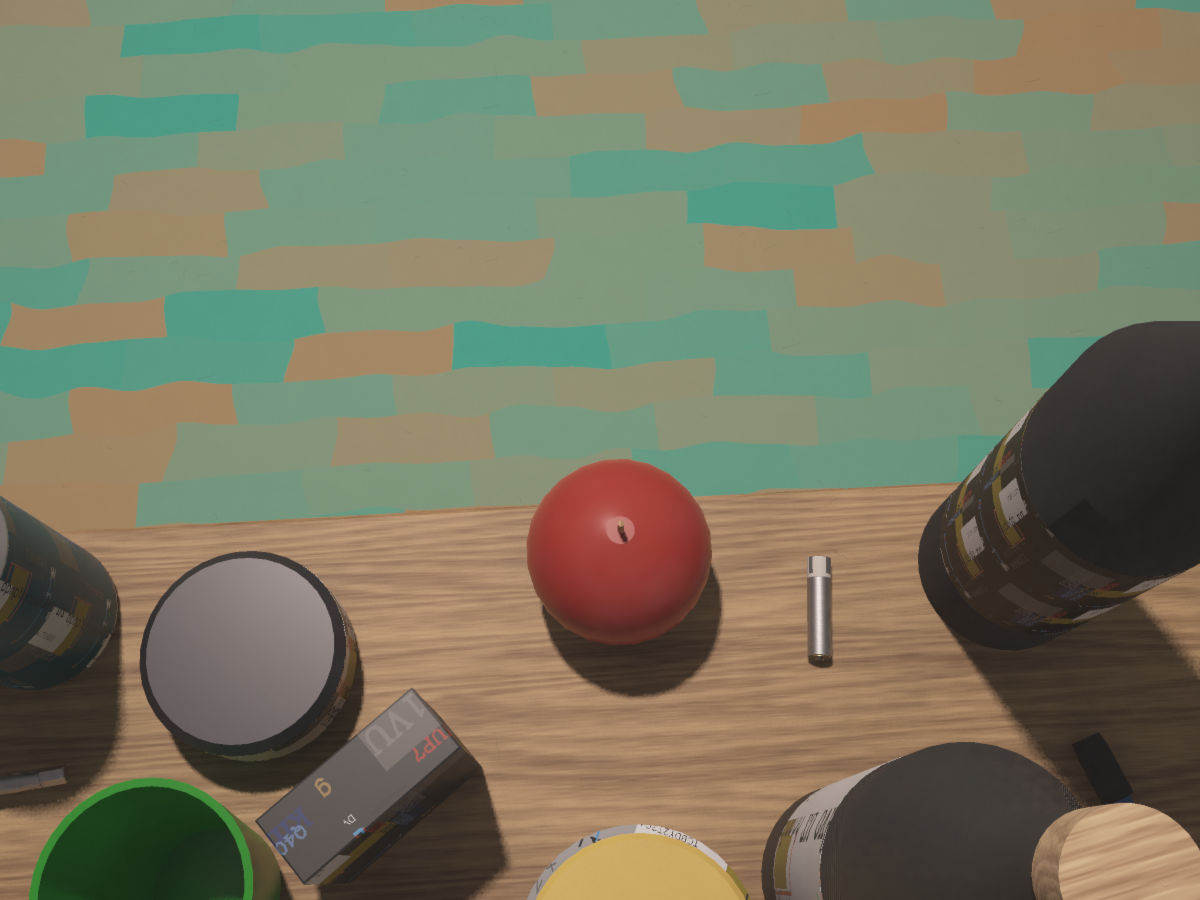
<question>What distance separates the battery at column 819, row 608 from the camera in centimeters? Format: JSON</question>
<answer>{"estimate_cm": 57.3}</answer>
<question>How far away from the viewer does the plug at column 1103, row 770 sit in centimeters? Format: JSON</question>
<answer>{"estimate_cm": 55.3}</answer>
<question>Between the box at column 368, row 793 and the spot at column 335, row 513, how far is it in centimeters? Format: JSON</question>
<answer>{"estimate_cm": 87.8}</answer>
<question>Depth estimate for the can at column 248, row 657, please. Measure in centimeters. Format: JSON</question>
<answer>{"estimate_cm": 54.1}</answer>
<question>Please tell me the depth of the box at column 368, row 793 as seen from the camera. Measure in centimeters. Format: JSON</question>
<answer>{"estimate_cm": 46.9}</answer>
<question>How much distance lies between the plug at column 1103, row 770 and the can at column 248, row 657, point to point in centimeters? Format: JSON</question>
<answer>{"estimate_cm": 35.9}</answer>
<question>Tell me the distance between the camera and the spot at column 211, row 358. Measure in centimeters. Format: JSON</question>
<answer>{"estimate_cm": 137.6}</answer>
